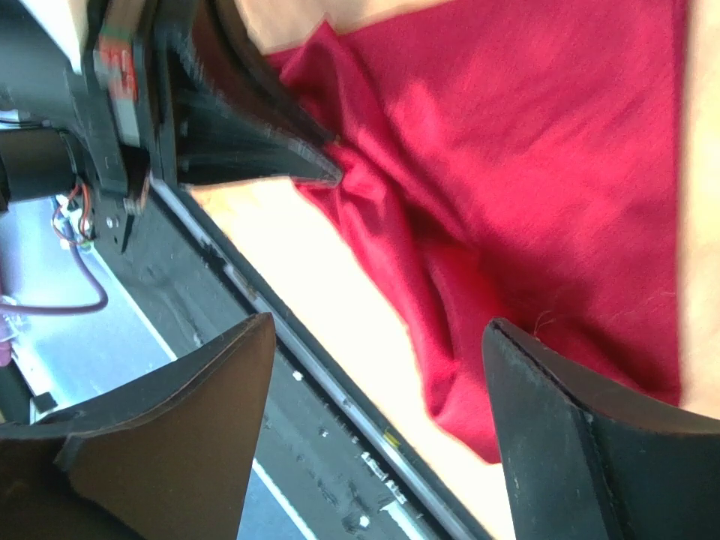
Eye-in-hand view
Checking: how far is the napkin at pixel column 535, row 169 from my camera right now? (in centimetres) 20
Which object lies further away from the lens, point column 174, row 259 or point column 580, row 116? point column 174, row 259
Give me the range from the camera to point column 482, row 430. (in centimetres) 20
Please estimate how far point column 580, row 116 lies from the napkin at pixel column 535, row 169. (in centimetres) 3
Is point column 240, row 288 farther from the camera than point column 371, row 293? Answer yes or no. Yes.
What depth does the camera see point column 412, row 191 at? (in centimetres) 23
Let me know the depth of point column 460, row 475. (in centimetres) 27
